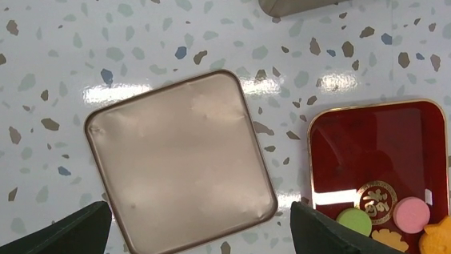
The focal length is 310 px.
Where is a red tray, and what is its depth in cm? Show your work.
Pixel: (381, 154)
Edge pixels: (311, 183), (447, 176)
Apparent span = √((447 - 311)² + (183 - 176)²) = 136 px
Physical span ≈ 16.3 cm
Depth = focal length · physical span / apparent span = 310 · 16.3 / 136 = 37.2 cm
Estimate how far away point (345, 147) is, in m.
0.38
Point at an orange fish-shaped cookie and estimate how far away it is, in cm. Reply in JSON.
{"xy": [437, 246], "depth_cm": 36.8}
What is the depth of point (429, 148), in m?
0.38
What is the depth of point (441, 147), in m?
0.37
